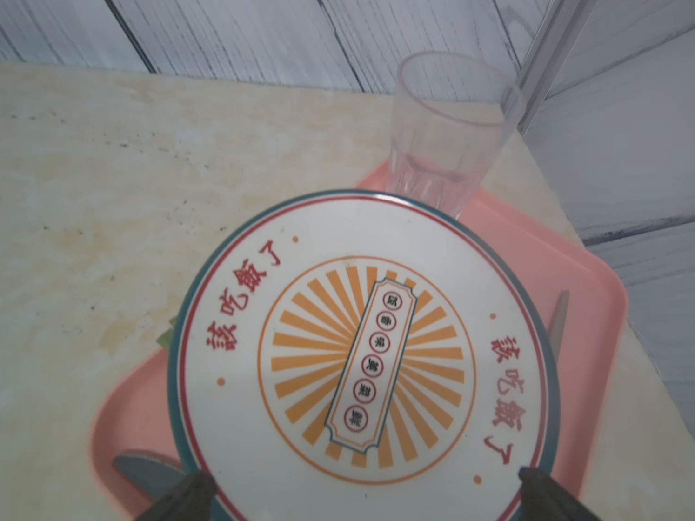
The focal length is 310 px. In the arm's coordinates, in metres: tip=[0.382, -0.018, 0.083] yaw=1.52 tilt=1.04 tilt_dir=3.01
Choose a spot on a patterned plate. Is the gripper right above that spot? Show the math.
Patterned plate: pixel (366, 405)
Going straight down, the gripper lands at: (351, 487)
Gap right in the image: about 0.007 m
Gap up in the image: about 0.035 m
Image right, in the arm's axes = (cos(yaw), sin(yaw)) = (cos(1.52), sin(1.52)) = (0.051, 0.999)
Image up, in the arm's axes = (-sin(yaw), cos(yaw)) = (-0.999, 0.051)
Move = gap right * image right + gap up * image up = 0.007 * (0.051, 0.999) + 0.035 * (-0.999, 0.051) = (-0.035, 0.009) m
New position = tip + move = (0.382, -0.018) + (-0.035, 0.009) = (0.347, -0.009) m
Length of the move = sqrt((-0.035)^2 + 0.009^2) = 0.036 m
Lined up (within 0.02 m)? 0.036 >= 0.02, so no
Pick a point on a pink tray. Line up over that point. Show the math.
Pink tray: pixel (130, 427)
Going straight down, the gripper lands at: (351, 487)
Gap right in the image: about -0.110 m
Gap up in the image: about 0.023 m
Image right, in the arm's axes = (cos(yaw), sin(yaw)) = (cos(1.52), sin(1.52)) = (0.051, 0.999)
Image up, in the arm's axes = (-sin(yaw), cos(yaw)) = (-0.999, 0.051)
Move = gap right * image right + gap up * image up = -0.110 * (0.051, 0.999) + 0.023 * (-0.999, 0.051) = (-0.029, -0.109) m
New position = tip + move = (0.382, -0.018) + (-0.029, -0.109) = (0.353, -0.127) m
Length of the move = sqrt((-0.029)^2 + (-0.109)^2) = 0.113 m
Lined up already (within 0.02 m)? 0.113 >= 0.02, so no
